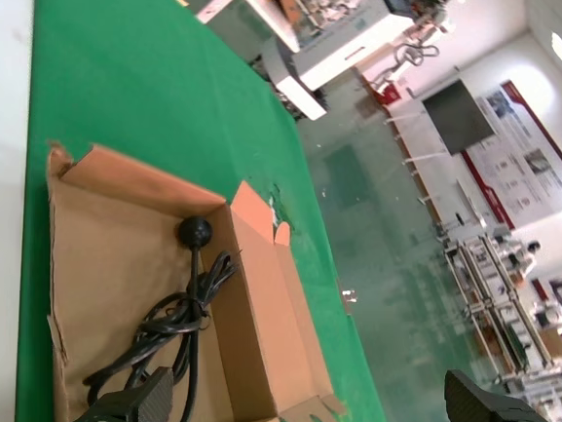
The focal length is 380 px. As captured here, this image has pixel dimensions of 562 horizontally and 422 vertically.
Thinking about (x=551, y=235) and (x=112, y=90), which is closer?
(x=112, y=90)

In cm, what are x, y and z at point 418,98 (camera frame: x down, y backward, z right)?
(-218.5, -739.9, 268.0)

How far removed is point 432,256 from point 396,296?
2513 mm

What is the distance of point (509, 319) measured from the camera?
5.782 metres

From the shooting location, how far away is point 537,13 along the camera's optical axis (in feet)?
19.702

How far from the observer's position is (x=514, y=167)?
21.085 feet

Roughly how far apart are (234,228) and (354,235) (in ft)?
10.574

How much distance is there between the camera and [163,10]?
0.653 m

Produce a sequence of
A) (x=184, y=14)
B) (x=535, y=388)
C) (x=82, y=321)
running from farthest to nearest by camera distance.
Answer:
(x=535, y=388)
(x=184, y=14)
(x=82, y=321)

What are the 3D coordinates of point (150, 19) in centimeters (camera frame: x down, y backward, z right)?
(-30.1, -59.9, -20.4)

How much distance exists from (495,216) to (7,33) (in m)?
7.186

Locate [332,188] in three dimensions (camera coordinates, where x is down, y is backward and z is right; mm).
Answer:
(-214, -3657, 495)

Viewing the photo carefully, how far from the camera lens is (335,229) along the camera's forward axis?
127.87 inches

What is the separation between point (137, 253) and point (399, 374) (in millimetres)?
3129

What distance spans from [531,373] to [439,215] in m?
2.782

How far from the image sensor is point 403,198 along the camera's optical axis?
607.6cm

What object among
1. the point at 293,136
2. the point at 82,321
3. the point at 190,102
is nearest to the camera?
the point at 82,321

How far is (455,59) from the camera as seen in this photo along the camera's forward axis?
697.7 cm

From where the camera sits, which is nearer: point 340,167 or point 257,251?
point 257,251

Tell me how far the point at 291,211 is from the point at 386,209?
445.4 cm

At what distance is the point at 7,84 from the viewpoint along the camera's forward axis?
337mm

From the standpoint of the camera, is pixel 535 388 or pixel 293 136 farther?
pixel 535 388

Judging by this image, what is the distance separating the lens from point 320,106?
10.179 ft
